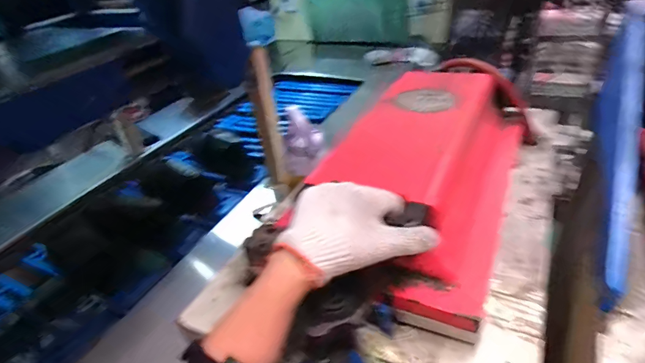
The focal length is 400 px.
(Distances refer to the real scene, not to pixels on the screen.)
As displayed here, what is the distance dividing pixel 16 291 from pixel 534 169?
3.528 ft

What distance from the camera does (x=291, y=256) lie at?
14.43 inches

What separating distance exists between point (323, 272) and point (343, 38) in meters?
2.008

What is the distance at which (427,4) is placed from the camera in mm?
1820

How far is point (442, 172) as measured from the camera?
48.3 cm

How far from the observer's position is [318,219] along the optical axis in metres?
0.388

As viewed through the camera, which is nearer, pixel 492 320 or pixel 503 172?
pixel 492 320

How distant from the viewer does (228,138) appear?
1212mm

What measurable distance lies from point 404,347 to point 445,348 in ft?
0.139

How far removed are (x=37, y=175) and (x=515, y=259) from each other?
1.274m

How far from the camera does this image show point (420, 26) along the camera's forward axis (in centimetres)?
188.0

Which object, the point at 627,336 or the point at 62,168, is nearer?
the point at 627,336

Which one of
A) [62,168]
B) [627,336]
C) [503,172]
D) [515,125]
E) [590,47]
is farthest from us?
[590,47]

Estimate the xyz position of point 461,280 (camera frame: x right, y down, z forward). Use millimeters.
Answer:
(150, 107, 431)

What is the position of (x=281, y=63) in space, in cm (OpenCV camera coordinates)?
(-21.0, -60.0, 205.0)

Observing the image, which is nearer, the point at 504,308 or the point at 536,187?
the point at 504,308

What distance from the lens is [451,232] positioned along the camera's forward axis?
1.524 ft

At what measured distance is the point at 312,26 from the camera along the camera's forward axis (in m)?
2.080

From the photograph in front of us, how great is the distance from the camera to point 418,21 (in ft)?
6.125

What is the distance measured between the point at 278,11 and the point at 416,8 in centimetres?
68.1

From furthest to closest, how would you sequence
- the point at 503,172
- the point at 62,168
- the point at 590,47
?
the point at 590,47 > the point at 62,168 > the point at 503,172

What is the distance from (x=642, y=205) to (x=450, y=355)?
36.8 centimetres

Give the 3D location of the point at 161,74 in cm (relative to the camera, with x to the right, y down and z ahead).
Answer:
(-31.1, -20.6, 78.0)
